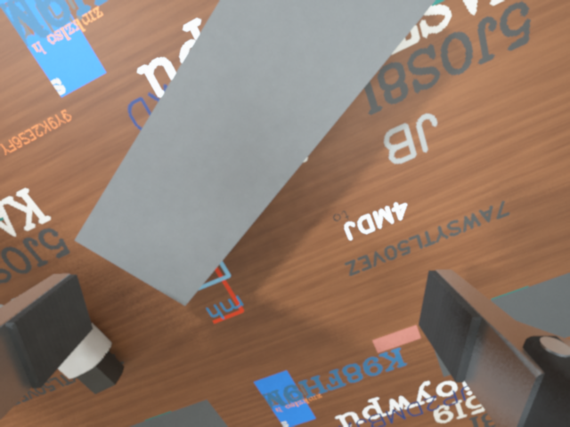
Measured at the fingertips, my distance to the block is 5cm.
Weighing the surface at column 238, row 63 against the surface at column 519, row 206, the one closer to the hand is the surface at column 238, row 63.
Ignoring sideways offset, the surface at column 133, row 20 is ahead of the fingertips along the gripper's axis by 3cm.
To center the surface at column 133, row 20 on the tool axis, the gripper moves 4cm left and 9cm up.
